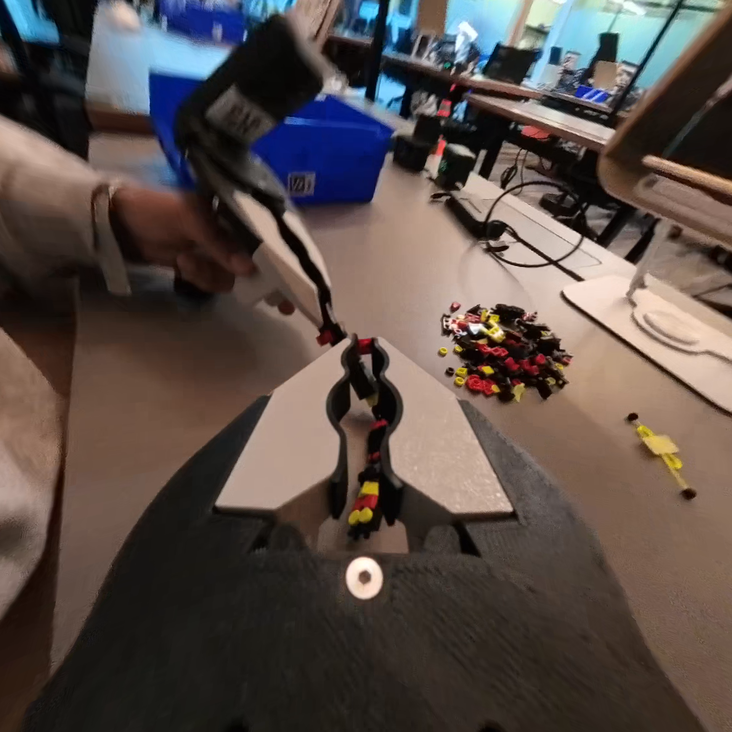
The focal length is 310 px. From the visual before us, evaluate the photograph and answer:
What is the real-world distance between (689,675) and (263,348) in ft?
1.062

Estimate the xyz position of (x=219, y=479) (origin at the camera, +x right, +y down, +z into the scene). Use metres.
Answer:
(-0.033, 0.026, 0.070)

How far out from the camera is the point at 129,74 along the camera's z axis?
692 mm

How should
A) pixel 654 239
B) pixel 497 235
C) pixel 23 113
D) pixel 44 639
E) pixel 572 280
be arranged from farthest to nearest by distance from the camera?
pixel 23 113 > pixel 497 235 > pixel 572 280 > pixel 654 239 > pixel 44 639

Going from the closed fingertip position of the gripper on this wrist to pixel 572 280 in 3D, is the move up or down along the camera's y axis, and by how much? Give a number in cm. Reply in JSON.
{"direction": "up", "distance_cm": 11.1}

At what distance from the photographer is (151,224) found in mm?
227

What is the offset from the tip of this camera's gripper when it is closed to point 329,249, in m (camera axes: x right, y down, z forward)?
(-0.046, -0.133, 0.236)

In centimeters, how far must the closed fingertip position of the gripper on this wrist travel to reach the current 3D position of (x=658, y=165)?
36.2

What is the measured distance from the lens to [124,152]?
0.479m

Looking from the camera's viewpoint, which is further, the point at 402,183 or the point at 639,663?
the point at 402,183

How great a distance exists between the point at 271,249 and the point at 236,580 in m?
0.188

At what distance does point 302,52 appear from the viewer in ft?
0.609

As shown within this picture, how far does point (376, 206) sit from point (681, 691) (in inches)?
22.45

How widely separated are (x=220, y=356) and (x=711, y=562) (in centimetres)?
37.0

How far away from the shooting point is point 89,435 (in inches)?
7.44

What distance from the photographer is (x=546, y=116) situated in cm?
174.0

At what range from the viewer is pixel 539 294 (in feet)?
1.323

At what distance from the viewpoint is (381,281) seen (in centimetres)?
36.1

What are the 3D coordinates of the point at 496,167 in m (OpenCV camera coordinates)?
(1.472, -2.231, 3.452)

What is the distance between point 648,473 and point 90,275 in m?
0.503

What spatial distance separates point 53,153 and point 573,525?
38.6cm

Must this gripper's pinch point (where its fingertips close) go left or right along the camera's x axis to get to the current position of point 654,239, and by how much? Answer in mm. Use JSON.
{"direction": "right", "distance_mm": 327}

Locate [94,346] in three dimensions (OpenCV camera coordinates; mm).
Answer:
(-206, -15, 233)

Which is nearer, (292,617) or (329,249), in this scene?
(292,617)

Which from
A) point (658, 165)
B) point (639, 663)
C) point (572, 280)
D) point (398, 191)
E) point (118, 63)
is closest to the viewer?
point (639, 663)

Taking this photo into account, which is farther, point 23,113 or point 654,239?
point 23,113

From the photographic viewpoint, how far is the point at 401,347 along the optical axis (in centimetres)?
29.1
